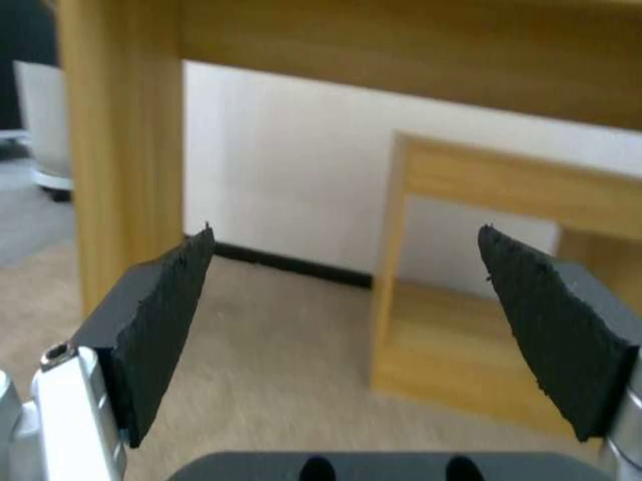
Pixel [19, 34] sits 2065 mm from the camera.
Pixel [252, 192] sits 1312 mm from the camera.
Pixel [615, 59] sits 793 mm from the camera.
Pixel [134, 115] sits 782 mm from the camera.
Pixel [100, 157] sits 691 mm from the camera.
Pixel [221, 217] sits 1347 mm from the camera.
